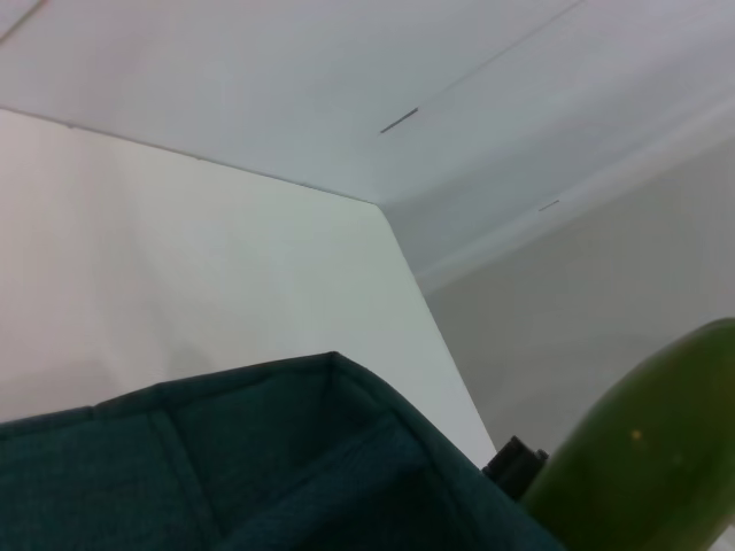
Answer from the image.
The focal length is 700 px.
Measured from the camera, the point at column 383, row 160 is 76.6 centimeters away.
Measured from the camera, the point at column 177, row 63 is 45.5 centimeters away.
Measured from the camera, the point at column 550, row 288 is 159.1 centimeters away.
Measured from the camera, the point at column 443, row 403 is 80.5 centimeters away.
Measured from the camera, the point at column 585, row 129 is 94.7 centimeters away.
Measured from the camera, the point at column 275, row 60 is 49.5 centimeters away.
